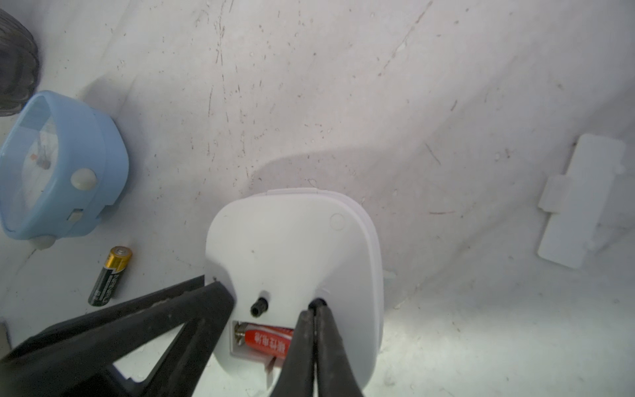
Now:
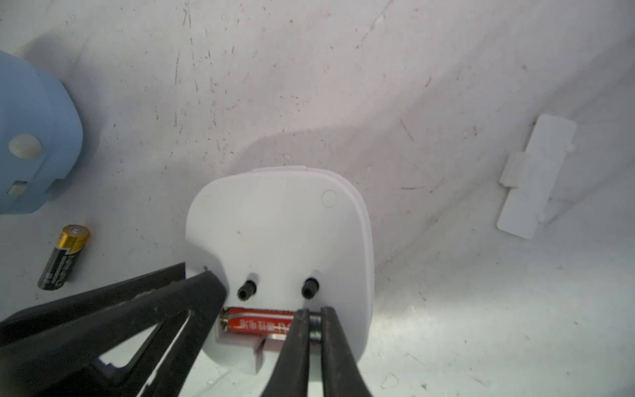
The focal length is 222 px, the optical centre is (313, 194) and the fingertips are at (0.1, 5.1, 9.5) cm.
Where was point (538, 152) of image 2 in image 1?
[582, 175]
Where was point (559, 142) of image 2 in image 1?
[605, 163]
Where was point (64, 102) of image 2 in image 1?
[114, 137]
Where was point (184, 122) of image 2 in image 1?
[216, 151]
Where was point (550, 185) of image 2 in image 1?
[598, 210]
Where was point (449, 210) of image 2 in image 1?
[483, 236]
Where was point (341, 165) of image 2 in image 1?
[366, 190]
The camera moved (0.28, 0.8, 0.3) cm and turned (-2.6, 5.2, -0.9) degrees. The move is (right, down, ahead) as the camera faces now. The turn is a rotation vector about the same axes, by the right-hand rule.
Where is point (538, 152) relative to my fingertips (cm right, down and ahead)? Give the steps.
Match in image 1: (582, 175)
Lens distortion: small, but non-square pixels can throw off triangulation
Estimated depth ≈ 11.1 cm
Right of the camera ≈ 11.3 cm
Down from the camera ≈ -1.9 cm
From the fingertips = (right, down, depth) − fingertips = (11.3, -1.9, 11.1) − (0.1, 5.1, 9.5) = (11.2, -7.0, 1.6) cm
Would the fingertips close on that exact spot? no
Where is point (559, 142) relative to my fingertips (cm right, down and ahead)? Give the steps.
Match in image 1: (605, 163)
Lens distortion: small
With the camera's turn undone = (605, 163) rotated by (2.6, -5.2, 0.9) degrees = (558, 160)
Parallax in y = 160 − 142 = 18 px
Pixels from centre = 160 − 194 = -34 px
Depth = (focal length × move down − pixels from centre × move ahead) ÷ parallax = (222 × 0.8 − (-34) × 0.3) ÷ 18 = (177.6 − (-10.2)) ÷ 18 = 187.8 ÷ 18 = 10.4 cm
Right of the camera ≈ 11.6 cm
Down from the camera ≈ -2.3 cm
From the fingertips = (right, down, depth) − fingertips = (11.6, -2.3, 10.4) − (0.1, 5.1, 9.5) = (11.5, -7.4, 0.9) cm
Would the fingertips close on that exact spot? no
